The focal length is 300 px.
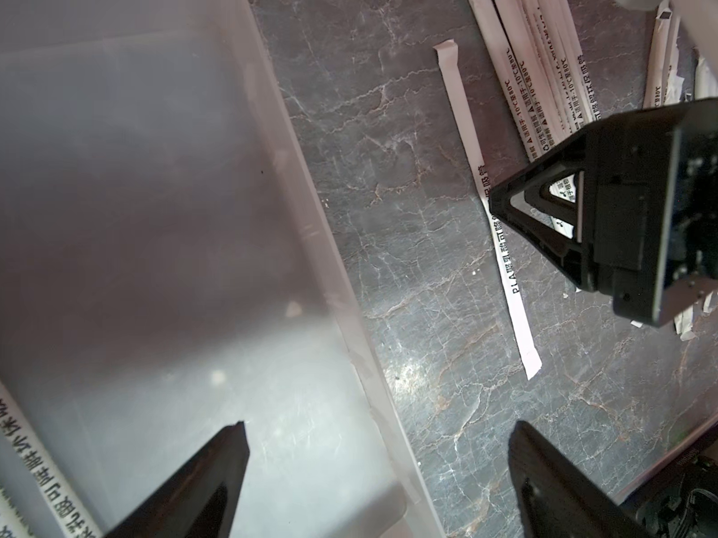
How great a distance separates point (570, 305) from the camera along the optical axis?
9.59 inches

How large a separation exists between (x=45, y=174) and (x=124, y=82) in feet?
0.17

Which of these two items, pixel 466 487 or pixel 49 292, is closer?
pixel 49 292

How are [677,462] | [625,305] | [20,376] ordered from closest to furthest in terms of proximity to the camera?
[625,305] → [20,376] → [677,462]

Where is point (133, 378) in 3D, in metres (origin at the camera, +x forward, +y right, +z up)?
(0.146, -0.104, -0.047)

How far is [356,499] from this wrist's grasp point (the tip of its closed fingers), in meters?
0.12

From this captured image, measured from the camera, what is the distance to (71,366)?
0.457 ft

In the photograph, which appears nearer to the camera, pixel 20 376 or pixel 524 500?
pixel 524 500

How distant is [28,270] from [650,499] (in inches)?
18.86

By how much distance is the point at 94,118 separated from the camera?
141 millimetres

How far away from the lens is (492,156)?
0.21 metres

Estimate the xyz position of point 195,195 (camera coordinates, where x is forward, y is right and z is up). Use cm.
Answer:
(15.3, -8.0, 3.4)

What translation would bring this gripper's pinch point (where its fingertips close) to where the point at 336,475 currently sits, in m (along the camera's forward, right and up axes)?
(0.082, -0.018, -0.063)

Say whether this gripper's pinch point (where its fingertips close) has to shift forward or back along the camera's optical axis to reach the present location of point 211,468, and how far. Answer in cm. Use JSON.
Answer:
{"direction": "back", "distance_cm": 1.7}

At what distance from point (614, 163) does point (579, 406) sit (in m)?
0.22

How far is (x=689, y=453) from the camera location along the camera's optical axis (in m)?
0.29

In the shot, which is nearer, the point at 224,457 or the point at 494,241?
the point at 224,457

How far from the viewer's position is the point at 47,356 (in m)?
0.14

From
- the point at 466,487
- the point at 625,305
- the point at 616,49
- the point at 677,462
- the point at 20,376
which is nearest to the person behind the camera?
the point at 625,305

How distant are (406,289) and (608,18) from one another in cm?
29.8

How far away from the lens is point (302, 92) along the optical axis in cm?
17.1

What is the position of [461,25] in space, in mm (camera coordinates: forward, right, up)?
(205, 72, 159)

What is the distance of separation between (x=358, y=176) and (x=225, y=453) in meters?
0.14

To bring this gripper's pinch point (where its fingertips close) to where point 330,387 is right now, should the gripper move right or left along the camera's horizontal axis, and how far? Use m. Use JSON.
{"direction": "left", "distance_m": 0.021}

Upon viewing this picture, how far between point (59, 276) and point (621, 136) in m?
0.24

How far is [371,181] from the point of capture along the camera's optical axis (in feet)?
0.61

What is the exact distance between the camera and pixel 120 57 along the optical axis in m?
0.14
